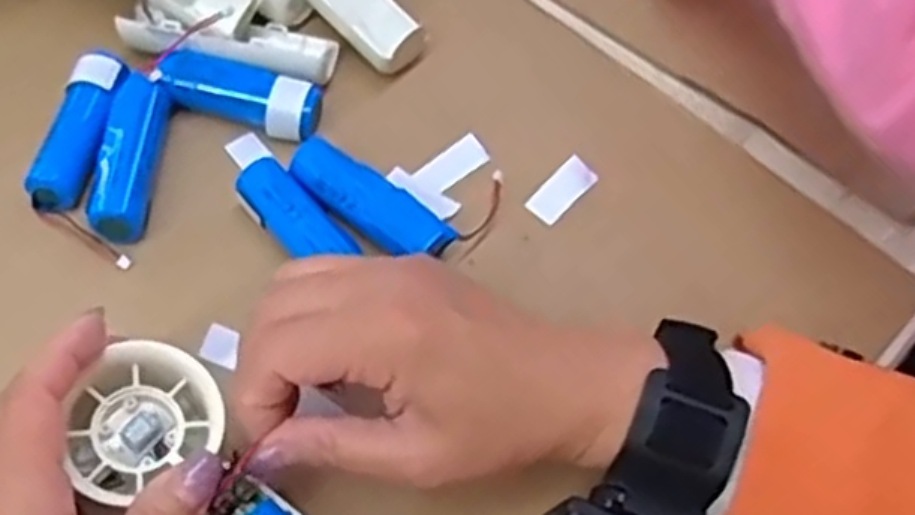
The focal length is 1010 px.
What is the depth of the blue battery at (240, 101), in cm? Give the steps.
Opposite edges: (159, 72), (319, 118)
Real size ~ 7.4 cm
Apparent size = sqrt((319 - 159)**2 + (118 - 72)**2) = 166 px
Depth = focal length * real size / apparent size = 1010 * 7.4 / 166 = 45.0 cm
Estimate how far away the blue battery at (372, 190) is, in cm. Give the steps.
Opposite edges: (297, 149), (439, 255)
Real size ~ 7.5 cm
Apparent size = sqrt((439 - 297)**2 + (255 - 149)**2) = 177 px
Depth = focal length * real size / apparent size = 1010 * 7.5 / 177 = 42.8 cm
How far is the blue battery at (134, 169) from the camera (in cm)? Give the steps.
Opposite edges: (147, 75), (111, 242)
Real size ~ 7.4 cm
Apparent size = sqrt((147 - 111)**2 + (242 - 75)**2) = 171 px
Depth = focal length * real size / apparent size = 1010 * 7.4 / 171 = 43.7 cm
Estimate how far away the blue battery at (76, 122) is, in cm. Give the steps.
Opposite edges: (112, 54), (42, 213)
Real size ~ 7.5 cm
Apparent size = sqrt((112 - 42)**2 + (213 - 54)**2) = 174 px
Depth = focal length * real size / apparent size = 1010 * 7.5 / 174 = 43.5 cm
